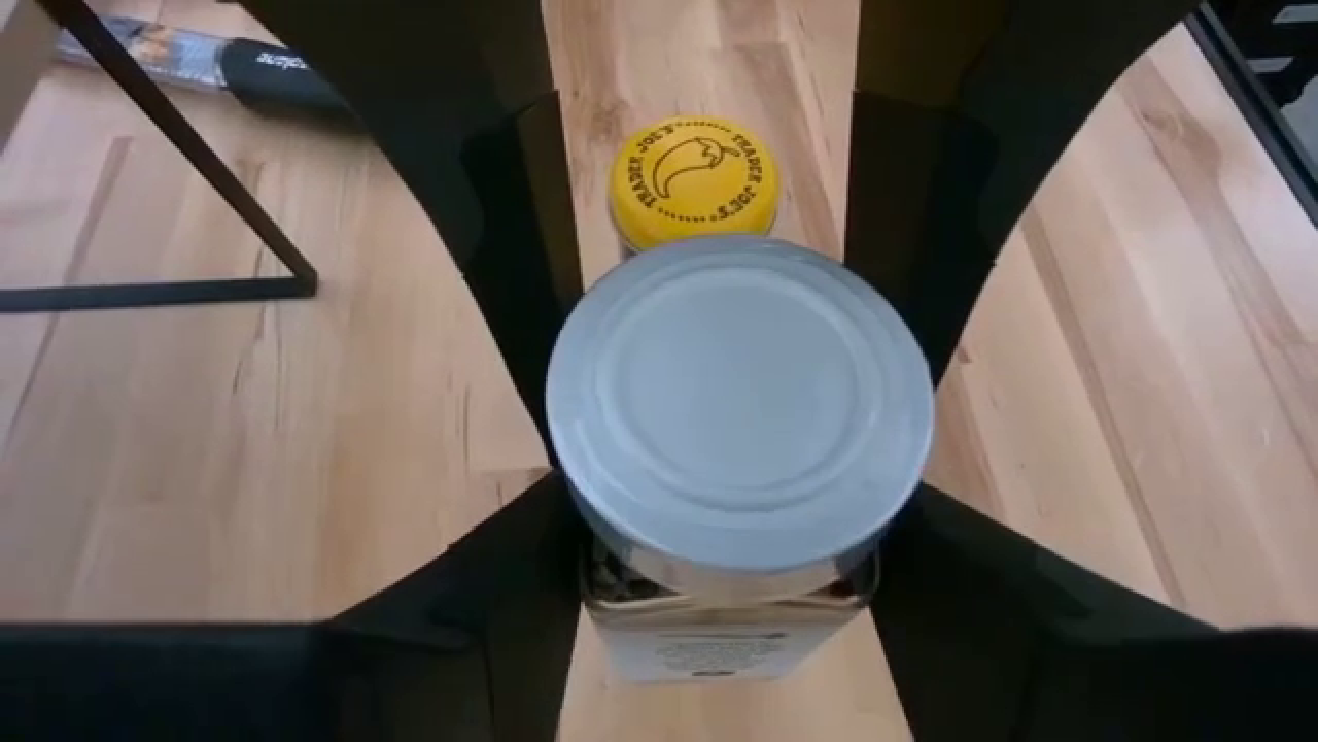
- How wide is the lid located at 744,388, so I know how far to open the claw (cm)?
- 4.3 cm
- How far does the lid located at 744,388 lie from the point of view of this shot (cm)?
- 7.7 cm
